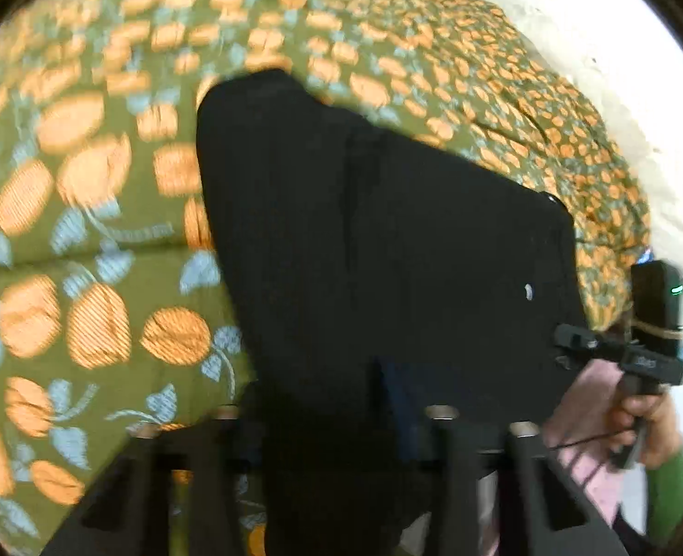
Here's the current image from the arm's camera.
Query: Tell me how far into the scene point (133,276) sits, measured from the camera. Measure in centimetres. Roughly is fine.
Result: 11 cm, roughly.
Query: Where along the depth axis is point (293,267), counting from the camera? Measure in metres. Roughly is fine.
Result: Estimated at 0.13 m.
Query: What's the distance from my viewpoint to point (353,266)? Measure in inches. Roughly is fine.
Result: The depth is 6 in.
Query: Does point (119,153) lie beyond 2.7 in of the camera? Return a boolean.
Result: True
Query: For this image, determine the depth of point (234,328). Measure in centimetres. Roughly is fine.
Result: Roughly 13 cm from the viewpoint.
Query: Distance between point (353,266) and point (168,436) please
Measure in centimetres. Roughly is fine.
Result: About 12 cm apart.
